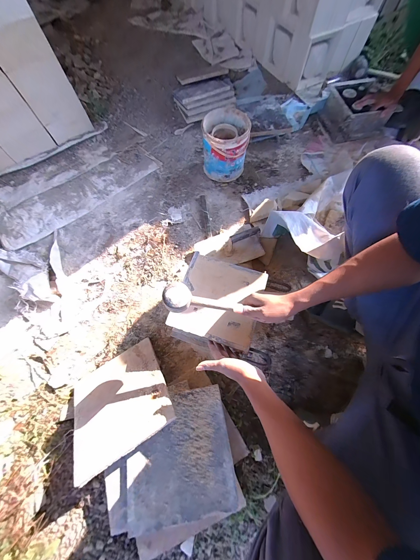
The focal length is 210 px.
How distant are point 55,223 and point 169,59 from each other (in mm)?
1119

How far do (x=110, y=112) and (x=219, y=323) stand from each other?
48.73 inches

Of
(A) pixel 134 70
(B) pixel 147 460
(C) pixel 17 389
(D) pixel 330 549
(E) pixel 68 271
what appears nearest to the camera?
(D) pixel 330 549

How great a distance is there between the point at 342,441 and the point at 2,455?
31.15 inches

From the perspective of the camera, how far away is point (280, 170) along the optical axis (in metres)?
0.940

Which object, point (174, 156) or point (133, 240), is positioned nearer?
point (133, 240)

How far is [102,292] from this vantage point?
715 millimetres

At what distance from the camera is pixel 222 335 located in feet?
1.753

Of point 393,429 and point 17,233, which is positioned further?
point 17,233

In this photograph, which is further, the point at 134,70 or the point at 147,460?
the point at 134,70

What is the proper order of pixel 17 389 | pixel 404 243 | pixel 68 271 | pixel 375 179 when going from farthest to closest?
pixel 68 271 → pixel 17 389 → pixel 375 179 → pixel 404 243

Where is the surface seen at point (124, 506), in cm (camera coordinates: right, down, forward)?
(-19.1, 50.9, 46.2)

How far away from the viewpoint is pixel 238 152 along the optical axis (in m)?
0.782

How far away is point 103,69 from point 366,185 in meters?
1.597

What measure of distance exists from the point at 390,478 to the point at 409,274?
312mm

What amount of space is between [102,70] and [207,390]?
5.702 ft

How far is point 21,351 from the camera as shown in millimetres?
646

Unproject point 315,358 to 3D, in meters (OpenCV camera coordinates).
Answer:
(0.320, 0.239, 0.625)

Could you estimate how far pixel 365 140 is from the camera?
1007mm

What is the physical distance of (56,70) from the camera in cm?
80.3

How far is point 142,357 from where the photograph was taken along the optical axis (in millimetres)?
608

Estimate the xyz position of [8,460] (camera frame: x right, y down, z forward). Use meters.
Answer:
(-0.513, 0.458, 0.523)

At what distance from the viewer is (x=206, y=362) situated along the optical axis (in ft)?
1.470
